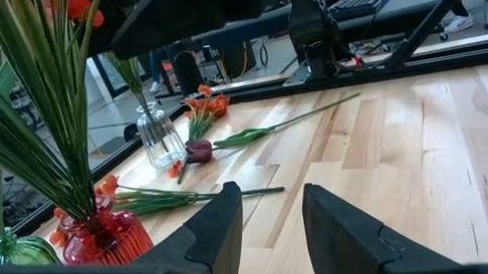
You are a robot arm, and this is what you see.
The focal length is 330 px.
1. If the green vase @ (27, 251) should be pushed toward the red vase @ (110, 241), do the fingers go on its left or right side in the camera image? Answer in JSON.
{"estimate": "left"}
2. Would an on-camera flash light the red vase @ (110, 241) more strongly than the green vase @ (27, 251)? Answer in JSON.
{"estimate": "yes"}
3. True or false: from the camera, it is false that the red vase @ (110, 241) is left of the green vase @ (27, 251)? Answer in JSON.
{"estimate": "true"}
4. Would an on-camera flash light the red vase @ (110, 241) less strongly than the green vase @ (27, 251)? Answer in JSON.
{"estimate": "no"}
